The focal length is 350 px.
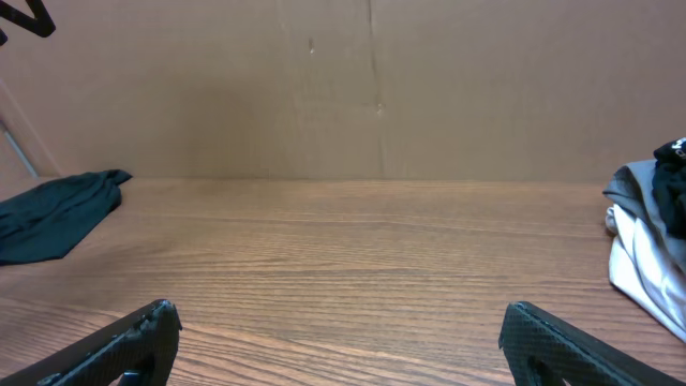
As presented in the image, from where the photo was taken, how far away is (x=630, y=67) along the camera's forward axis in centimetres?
46.9

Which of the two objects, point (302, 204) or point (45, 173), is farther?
point (45, 173)

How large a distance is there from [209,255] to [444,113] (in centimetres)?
41.7

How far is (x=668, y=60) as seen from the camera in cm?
45.7

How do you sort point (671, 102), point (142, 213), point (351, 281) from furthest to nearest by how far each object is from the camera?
point (142, 213), point (671, 102), point (351, 281)

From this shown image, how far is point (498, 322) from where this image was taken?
322 millimetres

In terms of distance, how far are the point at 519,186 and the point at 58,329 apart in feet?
2.125

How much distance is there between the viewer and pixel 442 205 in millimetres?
533

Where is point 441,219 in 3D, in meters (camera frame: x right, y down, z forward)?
(0.145, 0.040, 0.497)

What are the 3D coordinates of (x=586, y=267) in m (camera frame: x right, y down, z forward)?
(0.269, 0.083, 0.375)

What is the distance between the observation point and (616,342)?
290mm

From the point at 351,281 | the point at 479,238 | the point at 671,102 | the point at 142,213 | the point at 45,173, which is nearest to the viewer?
the point at 351,281

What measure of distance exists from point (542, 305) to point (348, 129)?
40.0 centimetres

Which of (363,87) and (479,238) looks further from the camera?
(363,87)

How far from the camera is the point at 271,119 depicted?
0.641 meters

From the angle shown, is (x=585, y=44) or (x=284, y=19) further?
(x=284, y=19)

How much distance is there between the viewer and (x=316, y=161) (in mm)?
663

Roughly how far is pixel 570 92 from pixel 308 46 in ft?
1.320

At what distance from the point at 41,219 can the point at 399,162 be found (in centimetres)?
65.2

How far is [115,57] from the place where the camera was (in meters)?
0.654

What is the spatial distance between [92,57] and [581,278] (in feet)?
2.840

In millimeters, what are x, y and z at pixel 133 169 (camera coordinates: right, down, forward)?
(-476, -49, 796)

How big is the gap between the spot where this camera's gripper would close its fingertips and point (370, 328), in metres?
0.257

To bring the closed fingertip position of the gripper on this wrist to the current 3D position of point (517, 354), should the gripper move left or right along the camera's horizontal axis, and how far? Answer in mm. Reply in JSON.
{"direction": "right", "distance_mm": 45}

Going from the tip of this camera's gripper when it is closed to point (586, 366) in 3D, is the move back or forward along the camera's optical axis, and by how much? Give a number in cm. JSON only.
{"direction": "back", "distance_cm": 3.1}

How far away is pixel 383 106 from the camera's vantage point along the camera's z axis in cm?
58.2

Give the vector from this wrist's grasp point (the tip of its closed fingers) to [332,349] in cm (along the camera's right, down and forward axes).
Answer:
(-0.6, 10.8, 22.0)
